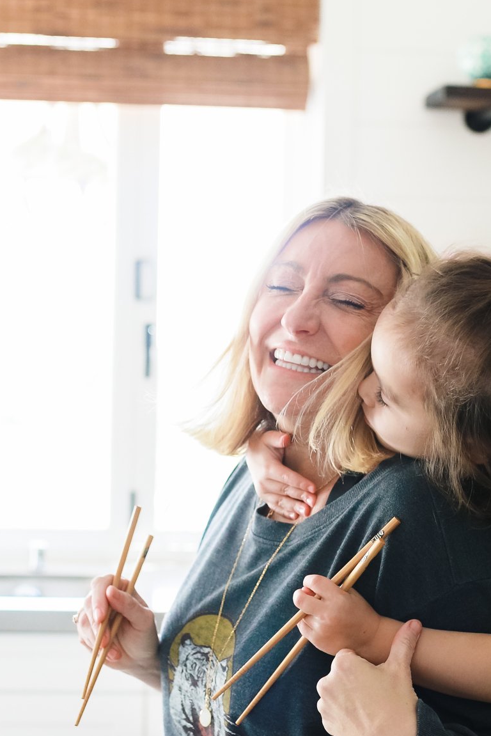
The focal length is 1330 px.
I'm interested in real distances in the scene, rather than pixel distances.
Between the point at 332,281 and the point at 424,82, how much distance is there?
7.74 ft

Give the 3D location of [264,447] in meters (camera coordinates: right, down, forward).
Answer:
(0.02, 0.08, 1.40)

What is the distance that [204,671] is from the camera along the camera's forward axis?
50.5 inches

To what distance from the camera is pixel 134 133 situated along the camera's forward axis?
12.3ft

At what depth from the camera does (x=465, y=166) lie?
3601mm

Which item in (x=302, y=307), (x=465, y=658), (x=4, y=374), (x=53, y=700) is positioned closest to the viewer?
(x=465, y=658)

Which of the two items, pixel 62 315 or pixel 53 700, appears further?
pixel 62 315

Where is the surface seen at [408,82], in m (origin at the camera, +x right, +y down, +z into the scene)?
(0.43, -0.76, 3.58)

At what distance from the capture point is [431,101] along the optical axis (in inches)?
137

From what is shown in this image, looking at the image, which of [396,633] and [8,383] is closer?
[396,633]

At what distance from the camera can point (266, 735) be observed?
3.90 ft

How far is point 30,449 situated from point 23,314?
1.24 ft

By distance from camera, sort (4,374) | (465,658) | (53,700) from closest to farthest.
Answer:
(465,658), (53,700), (4,374)

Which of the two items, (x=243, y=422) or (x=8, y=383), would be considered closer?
(x=243, y=422)

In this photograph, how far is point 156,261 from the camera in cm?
374

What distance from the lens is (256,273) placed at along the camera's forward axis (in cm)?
145

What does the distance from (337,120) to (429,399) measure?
8.08ft

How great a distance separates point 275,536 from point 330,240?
31cm

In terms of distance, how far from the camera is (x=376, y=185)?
11.8ft

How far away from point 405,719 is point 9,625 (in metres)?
2.14

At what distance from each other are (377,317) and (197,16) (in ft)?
7.79

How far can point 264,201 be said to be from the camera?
377cm

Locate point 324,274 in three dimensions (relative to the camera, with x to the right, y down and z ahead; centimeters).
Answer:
(8, -10, 136)
